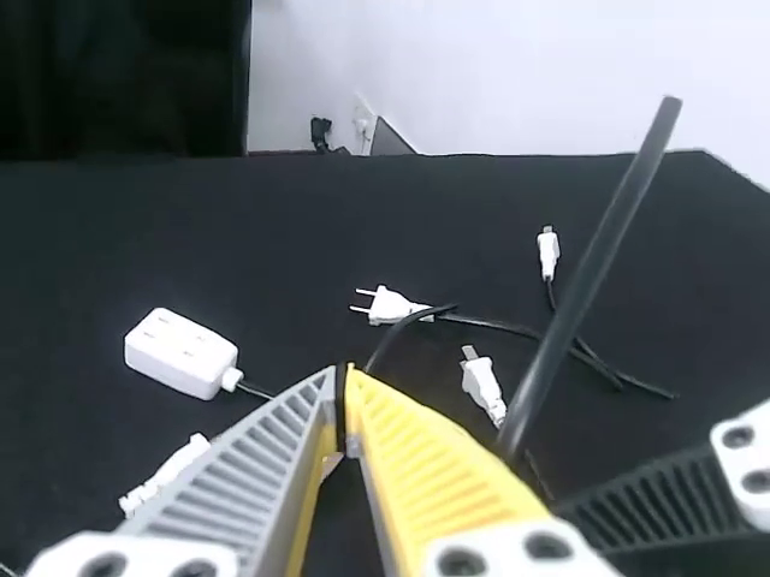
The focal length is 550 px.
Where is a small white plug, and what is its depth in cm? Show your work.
Pixel: (479, 381)
Endpoints: (466, 391), (497, 381)
Span in the image = sqrt((497 - 466)**2 + (391 - 381)**2) = 33 px
Actual span ~ 1.8 cm
Distance = focal length * actual span / span in the image = 550 * 1.8 / 33 = 30.0 cm
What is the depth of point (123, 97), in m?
0.538
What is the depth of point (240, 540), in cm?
7.7
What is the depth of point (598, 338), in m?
0.367
